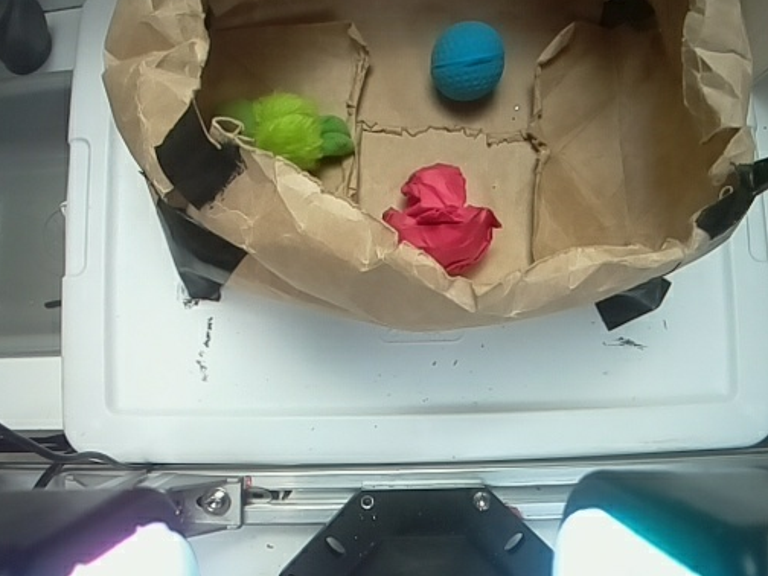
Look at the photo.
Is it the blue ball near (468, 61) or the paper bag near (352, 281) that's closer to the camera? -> The paper bag
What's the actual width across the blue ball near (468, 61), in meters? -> About 0.039 m
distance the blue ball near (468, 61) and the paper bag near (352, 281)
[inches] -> About 6.5 in
